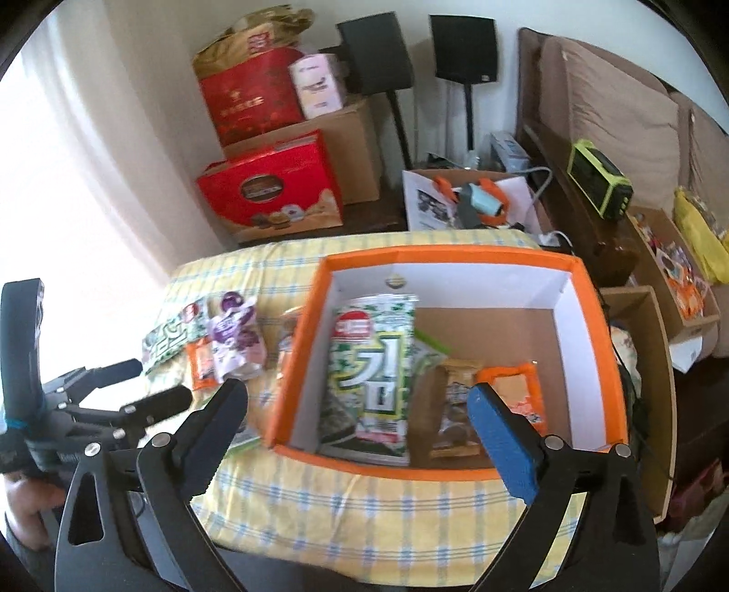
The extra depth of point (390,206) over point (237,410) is 615 mm.
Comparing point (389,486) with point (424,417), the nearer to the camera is point (389,486).
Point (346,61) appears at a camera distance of 535 mm.
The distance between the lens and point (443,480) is 131 mm.
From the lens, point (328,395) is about 229 mm away.
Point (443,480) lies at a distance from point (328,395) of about 124 mm.
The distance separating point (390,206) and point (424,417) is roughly 595 mm.
